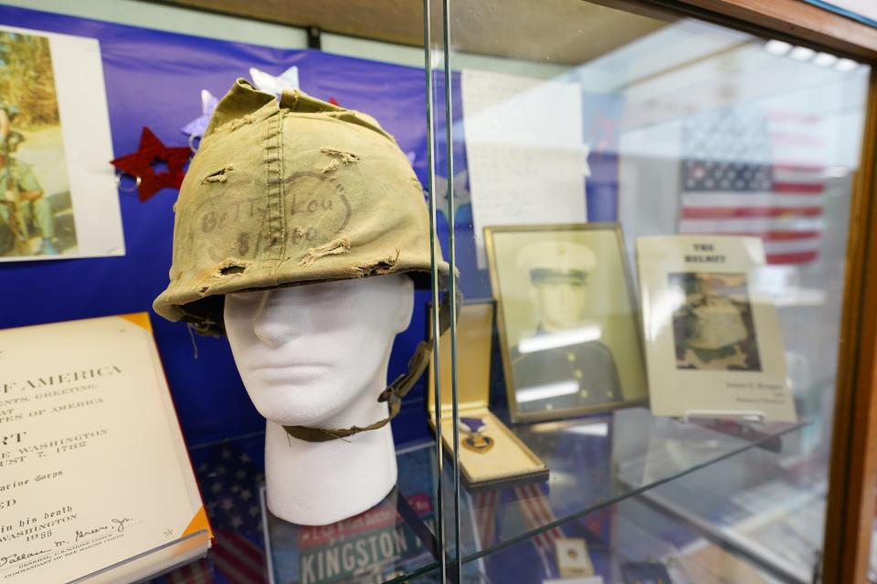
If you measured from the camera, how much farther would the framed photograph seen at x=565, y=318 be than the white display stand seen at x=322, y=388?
241 mm.
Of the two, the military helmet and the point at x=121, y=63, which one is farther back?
The point at x=121, y=63.
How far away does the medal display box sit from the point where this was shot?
646 mm.
